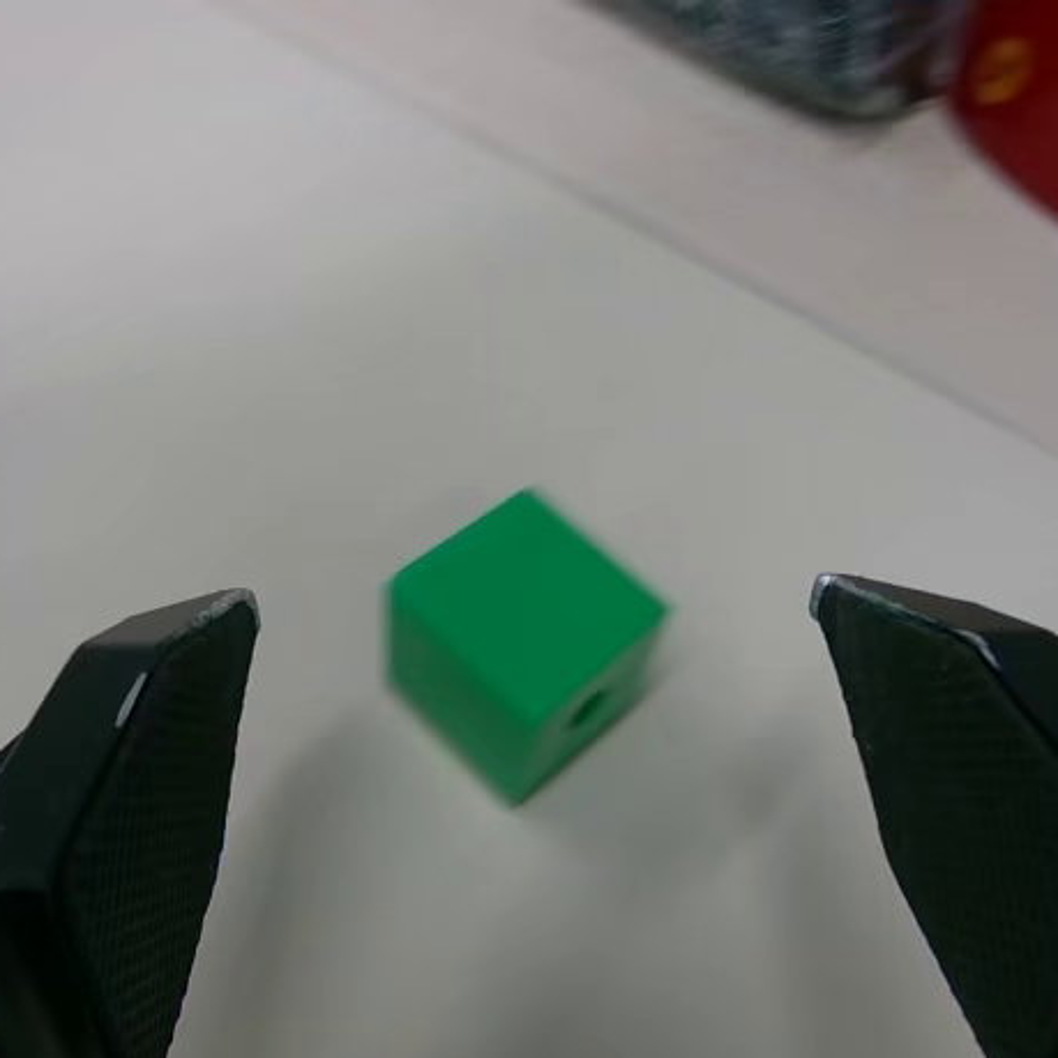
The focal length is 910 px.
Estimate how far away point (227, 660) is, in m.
0.093
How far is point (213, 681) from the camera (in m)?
0.087
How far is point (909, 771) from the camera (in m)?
0.085
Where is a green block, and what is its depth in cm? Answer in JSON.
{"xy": [526, 641], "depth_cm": 12.6}
